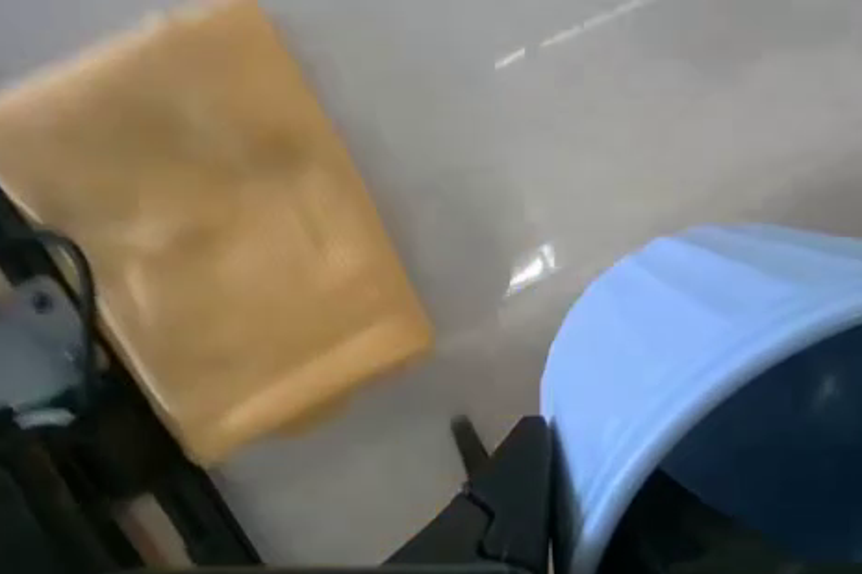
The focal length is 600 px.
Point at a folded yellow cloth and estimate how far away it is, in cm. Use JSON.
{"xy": [201, 243], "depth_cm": 30.3}
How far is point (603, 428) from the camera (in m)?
0.08
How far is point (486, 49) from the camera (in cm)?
34.1
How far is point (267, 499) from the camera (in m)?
0.36
